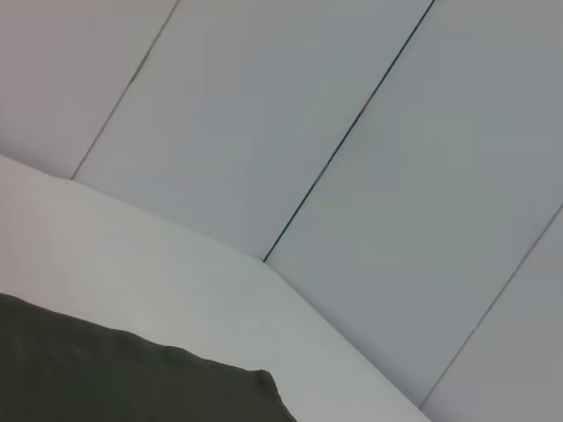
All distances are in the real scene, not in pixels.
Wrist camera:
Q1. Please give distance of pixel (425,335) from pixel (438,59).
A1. 17.7 in

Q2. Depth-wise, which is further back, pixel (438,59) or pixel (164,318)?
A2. pixel (438,59)

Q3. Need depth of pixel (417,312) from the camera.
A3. 43.2 in

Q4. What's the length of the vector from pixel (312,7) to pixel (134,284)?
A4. 21.4 in

